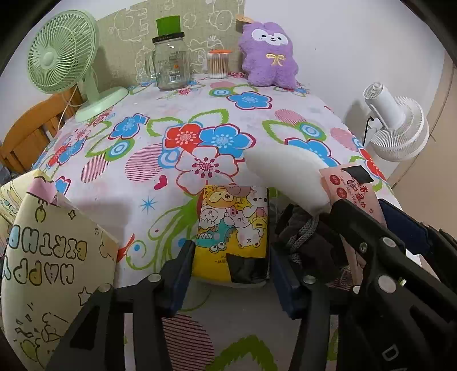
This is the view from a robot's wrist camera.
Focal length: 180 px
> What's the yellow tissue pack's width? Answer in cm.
4.7 cm
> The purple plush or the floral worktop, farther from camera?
The purple plush
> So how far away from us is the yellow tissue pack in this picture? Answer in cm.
11.5 cm
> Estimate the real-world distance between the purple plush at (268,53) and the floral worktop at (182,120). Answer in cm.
26.6 cm
